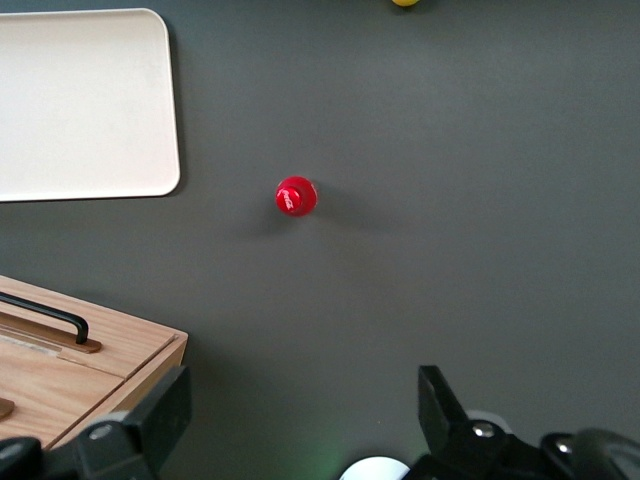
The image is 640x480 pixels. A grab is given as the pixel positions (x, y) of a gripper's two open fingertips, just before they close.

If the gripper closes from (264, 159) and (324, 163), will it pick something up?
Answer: No

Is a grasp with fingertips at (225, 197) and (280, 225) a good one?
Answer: No

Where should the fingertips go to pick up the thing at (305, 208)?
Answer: [[270, 176], [320, 213]]

